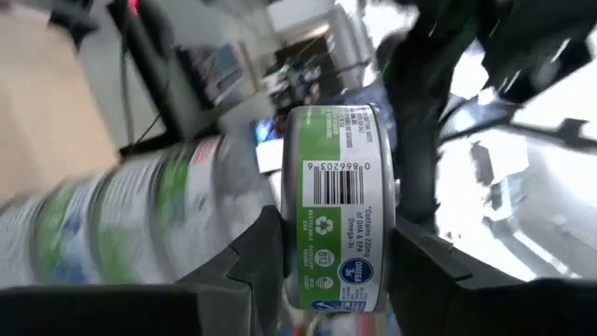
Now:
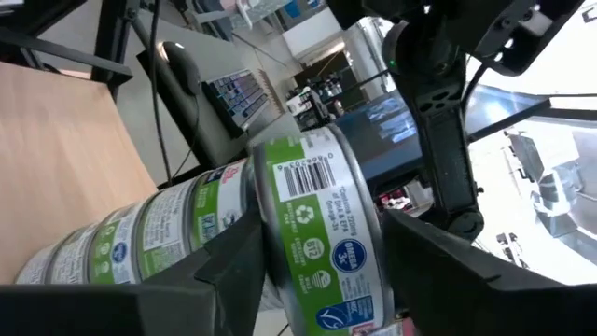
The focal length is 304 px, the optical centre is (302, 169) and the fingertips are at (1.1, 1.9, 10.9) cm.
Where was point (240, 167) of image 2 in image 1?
[212, 150]
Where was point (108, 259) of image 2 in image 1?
[58, 233]
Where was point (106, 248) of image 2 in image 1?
[56, 221]
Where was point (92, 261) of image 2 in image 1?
[40, 233]
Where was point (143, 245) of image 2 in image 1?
[100, 221]
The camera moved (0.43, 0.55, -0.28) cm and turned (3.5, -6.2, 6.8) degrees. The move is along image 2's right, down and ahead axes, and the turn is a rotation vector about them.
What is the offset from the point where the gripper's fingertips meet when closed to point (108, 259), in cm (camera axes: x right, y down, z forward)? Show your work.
Match in image 1: (58, 233)
Lens distortion: small
With the camera's turn undone = (58, 233) rotated by (-3.5, 6.2, -6.8) degrees = (114, 272)
Parallax in y = 272 - 259 = 13 px
Pixels from centre = 272 - 169 = 103 px
Depth = (focal length · move down - pixels from centre · move ahead) / parallax = (304 · 0.55 - 103 · (-0.28)) / 13 = (167.2 - (-28.84)) / 13 = 196.04 / 13 = 15.1 cm
Right of the camera ≈ -9.8 cm
Down from the camera ≈ 4.5 cm
Offset = (right, down, depth) - fingertips = (-9.8, 4.5, 15.1) - (1.1, 1.9, 10.9) = (-10.9, 2.6, 4.2) cm
Would closing now pinch that exact spot? no
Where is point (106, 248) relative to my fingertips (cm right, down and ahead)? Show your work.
Match in image 1: (56, 221)
Lens distortion: small
With the camera's turn undone = (56, 221) rotated by (-3.5, 6.2, -6.8) degrees = (111, 261)
Parallax in y = 261 - 248 = 13 px
Pixels from centre = 261 - 169 = 92 px
Depth = (focal length · move down - pixels from centre · move ahead) / parallax = (304 · 0.55 - 92 · (-0.28)) / 13 = (167.2 - (-25.76)) / 13 = 192.96 / 13 = 14.8 cm
Right of the camera ≈ -9.7 cm
Down from the camera ≈ 3.9 cm
Offset = (right, down, depth) - fingertips = (-9.7, 3.9, 14.8) - (1.1, 1.9, 10.9) = (-10.8, 2.0, 3.9) cm
Would closing now pinch that exact spot? no
